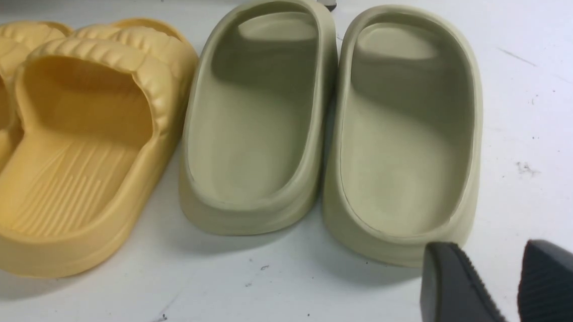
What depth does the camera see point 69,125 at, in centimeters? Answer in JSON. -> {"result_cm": 31.2}
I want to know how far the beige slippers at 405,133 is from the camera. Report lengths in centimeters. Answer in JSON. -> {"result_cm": 28.4}
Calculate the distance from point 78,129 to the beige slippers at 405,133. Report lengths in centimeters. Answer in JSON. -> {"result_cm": 21.4}
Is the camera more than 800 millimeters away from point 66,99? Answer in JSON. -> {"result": false}
